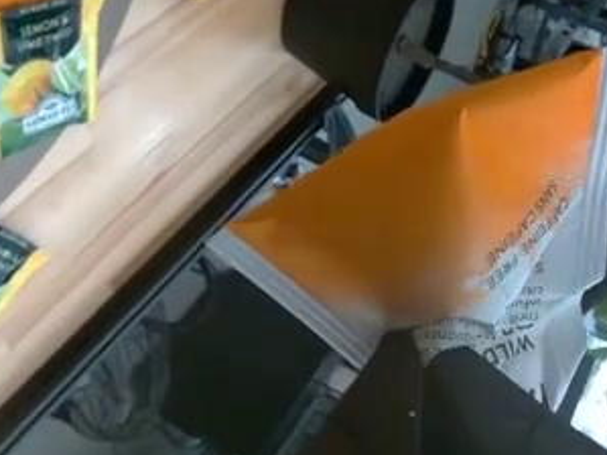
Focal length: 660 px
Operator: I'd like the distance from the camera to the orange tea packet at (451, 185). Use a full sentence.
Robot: The depth of the orange tea packet at (451, 185) is 9.4 centimeters.
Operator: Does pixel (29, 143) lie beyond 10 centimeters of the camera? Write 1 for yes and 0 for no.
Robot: 1
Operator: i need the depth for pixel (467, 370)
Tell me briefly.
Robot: The photo places pixel (467, 370) at a depth of 8.7 centimeters.
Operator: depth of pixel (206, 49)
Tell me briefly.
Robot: The camera is separated from pixel (206, 49) by 44.1 centimeters.
